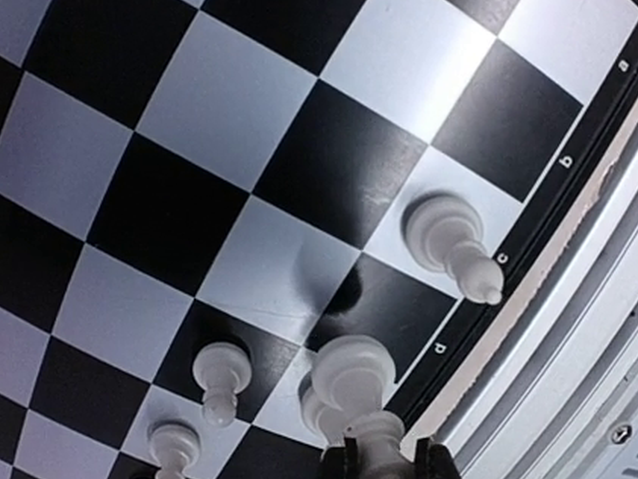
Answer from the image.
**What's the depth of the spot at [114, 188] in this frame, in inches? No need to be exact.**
5 inches.

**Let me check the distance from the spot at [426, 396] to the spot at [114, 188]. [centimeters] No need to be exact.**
11 centimeters.

